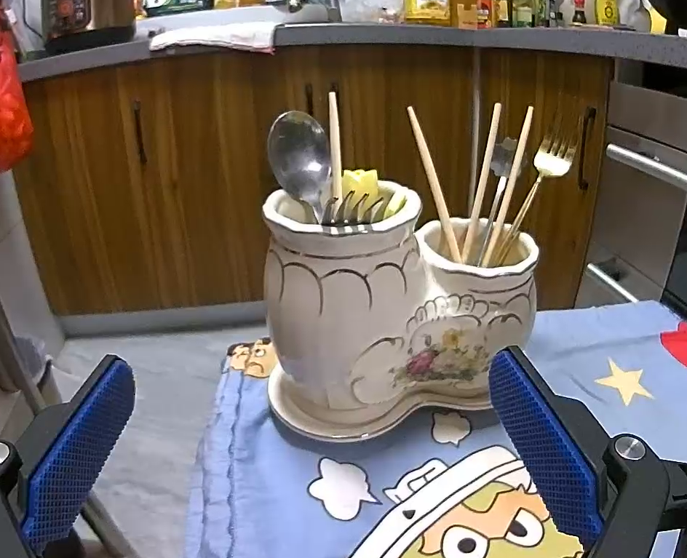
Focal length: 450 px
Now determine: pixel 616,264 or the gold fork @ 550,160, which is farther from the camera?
Pixel 616,264 lies farther out.
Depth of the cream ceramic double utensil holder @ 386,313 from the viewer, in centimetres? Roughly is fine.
The camera is 23cm from the cream ceramic double utensil holder @ 386,313.
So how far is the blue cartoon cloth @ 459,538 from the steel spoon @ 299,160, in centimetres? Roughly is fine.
Just about 23cm.
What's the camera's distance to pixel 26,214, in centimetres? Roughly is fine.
95cm.
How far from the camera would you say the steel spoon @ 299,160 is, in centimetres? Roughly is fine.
25cm.
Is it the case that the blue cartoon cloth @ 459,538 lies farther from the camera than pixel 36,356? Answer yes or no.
no
